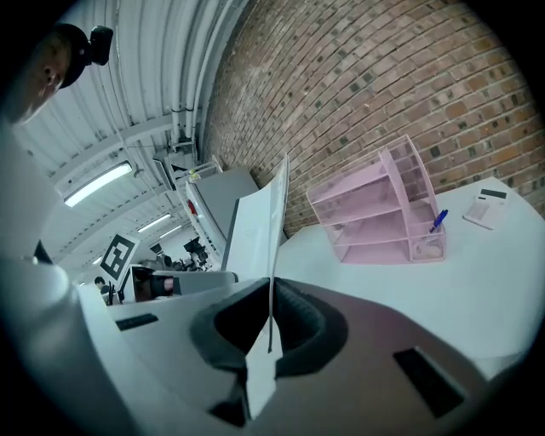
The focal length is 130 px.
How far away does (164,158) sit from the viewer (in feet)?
5.474

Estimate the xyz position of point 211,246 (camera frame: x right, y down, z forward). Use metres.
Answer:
(-0.643, 0.338, 1.301)

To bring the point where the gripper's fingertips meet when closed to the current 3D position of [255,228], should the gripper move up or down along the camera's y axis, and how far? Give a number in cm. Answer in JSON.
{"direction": "up", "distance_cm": 3.6}

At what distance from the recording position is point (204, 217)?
891mm

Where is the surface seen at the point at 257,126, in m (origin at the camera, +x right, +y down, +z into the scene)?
(-0.105, -0.696, 0.888)

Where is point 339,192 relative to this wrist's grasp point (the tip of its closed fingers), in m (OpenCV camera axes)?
(0.185, -0.111, 0.203)

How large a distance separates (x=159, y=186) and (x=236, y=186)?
290.6 centimetres

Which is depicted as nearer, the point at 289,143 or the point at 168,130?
the point at 289,143

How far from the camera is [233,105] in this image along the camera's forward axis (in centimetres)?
94.0

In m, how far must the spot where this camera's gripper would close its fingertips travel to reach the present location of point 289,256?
0.647

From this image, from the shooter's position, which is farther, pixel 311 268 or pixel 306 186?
pixel 306 186

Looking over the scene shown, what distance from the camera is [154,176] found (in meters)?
2.196

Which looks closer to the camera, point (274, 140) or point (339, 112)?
point (339, 112)

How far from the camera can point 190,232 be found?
4653 mm

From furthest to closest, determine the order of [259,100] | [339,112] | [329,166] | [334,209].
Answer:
[259,100] > [329,166] > [339,112] > [334,209]

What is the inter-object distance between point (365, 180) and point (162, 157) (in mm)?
2591

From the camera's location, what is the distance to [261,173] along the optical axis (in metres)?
1.131

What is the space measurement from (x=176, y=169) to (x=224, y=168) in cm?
93.8

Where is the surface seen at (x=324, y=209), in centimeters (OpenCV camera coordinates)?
(16.9, -1.7, 39.3)

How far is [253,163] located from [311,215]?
27.86 inches

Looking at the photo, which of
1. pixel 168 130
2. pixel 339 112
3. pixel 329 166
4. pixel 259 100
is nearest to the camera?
pixel 339 112

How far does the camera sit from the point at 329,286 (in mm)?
355

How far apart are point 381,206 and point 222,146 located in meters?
1.648

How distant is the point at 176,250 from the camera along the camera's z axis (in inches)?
168.05

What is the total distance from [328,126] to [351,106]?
0.500 ft

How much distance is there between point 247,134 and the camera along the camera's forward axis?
1011mm

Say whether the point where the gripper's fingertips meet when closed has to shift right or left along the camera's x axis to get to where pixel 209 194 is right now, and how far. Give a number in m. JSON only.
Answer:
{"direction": "left", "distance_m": 0.464}
